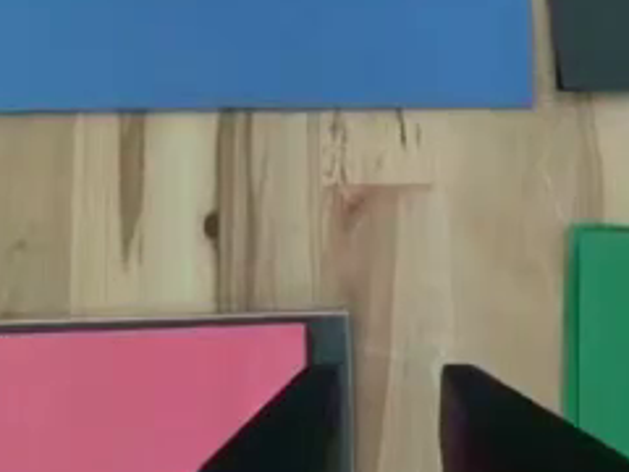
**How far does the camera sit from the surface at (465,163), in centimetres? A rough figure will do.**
around 29 cm

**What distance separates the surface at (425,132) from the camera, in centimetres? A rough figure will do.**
around 29 cm

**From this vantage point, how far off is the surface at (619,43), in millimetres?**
around 293 mm

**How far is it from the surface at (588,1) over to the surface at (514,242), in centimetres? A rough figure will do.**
around 9 cm

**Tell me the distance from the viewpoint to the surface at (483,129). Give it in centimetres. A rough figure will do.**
around 29 cm

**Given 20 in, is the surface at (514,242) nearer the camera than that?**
yes

